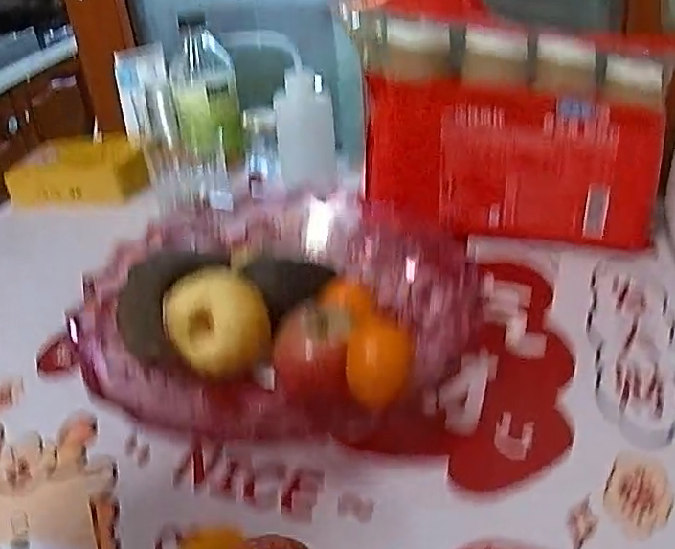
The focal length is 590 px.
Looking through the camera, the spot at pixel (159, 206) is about 62.2 centimetres away.
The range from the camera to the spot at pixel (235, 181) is 65.6 centimetres.
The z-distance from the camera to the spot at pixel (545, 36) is 47.3 centimetres.
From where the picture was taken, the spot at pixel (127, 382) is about 32.8 centimetres away.
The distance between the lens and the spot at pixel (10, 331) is 46.9 centimetres.
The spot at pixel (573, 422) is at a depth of 36.9 centimetres.
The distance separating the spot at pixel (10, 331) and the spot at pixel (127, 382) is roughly 22.1 centimetres.
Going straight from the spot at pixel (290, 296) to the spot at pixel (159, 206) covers 27.7 centimetres.
